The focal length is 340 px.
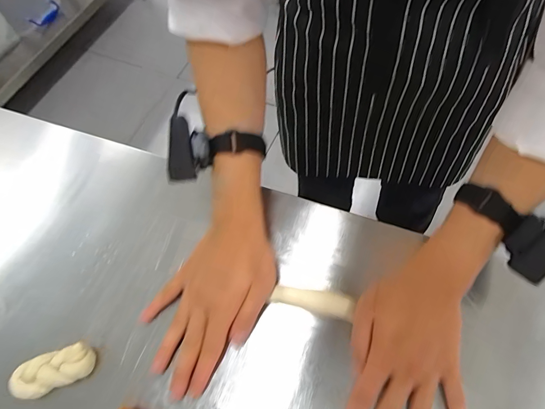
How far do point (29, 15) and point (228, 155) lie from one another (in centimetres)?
145.0

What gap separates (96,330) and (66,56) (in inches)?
60.86

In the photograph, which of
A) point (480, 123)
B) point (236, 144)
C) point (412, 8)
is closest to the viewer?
point (236, 144)

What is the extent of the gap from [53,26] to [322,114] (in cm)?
136.7

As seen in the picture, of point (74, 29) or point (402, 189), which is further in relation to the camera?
point (74, 29)

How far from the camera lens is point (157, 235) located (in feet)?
1.44

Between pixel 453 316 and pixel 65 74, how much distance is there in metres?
1.77

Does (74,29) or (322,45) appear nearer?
(322,45)

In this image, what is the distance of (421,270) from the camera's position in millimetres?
316

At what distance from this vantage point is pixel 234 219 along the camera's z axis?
370mm

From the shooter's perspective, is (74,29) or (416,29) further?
(74,29)

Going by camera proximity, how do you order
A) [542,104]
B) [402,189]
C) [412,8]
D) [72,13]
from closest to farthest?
1. [542,104]
2. [412,8]
3. [402,189]
4. [72,13]

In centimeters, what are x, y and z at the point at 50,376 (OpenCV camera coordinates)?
(-21.6, 17.0, 36.0)

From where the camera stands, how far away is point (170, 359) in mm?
364

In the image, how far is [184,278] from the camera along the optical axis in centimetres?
38.5

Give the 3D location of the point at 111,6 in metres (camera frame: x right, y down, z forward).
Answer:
(-0.742, -0.927, 1.685)

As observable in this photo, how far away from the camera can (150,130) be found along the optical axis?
1528mm

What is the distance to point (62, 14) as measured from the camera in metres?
1.48

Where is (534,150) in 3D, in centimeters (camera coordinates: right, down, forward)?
(22.0, -4.6, 26.3)

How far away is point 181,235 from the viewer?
0.43m

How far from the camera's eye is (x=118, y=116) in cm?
163.1

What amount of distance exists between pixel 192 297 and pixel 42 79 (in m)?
1.51

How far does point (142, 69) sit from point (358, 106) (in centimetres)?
141.6
